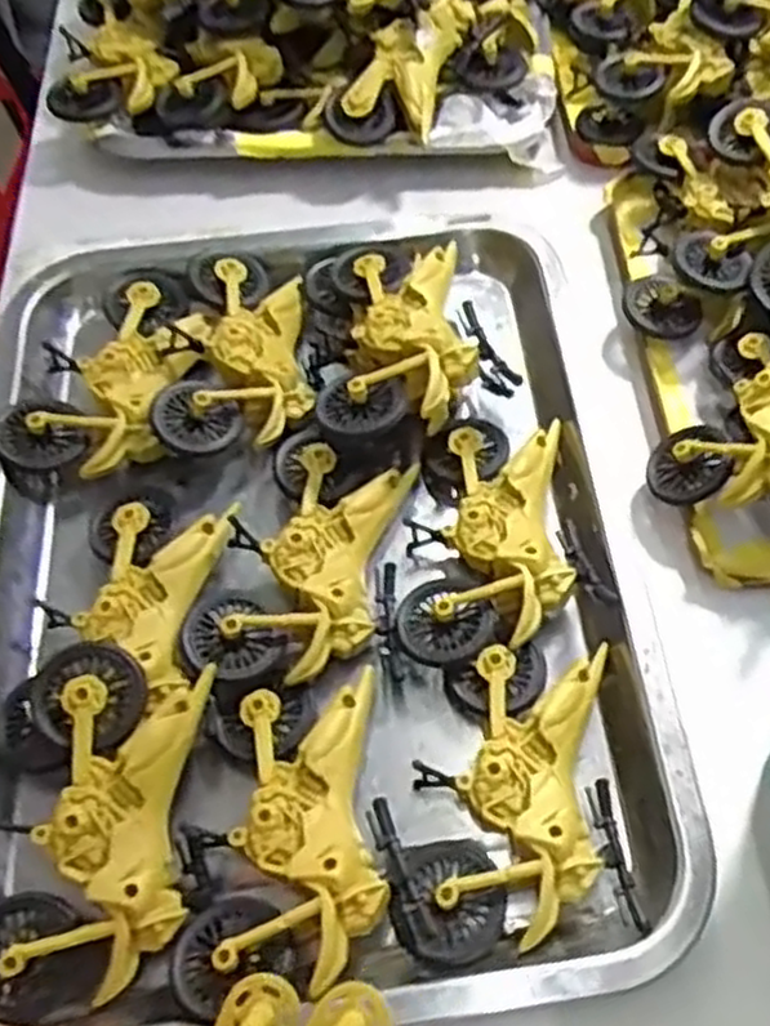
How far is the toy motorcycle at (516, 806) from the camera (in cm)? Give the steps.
Opposite edges: (605, 643), (520, 953)
Real size ≈ 11.4 cm
Size in pixels = √((605 - 520)² + (953 - 643)²) = 321 px
Focal length ≈ 920 px
Depth = focal length × real size / size in pixels = 920 × 11.4 / 321 = 32.7 cm
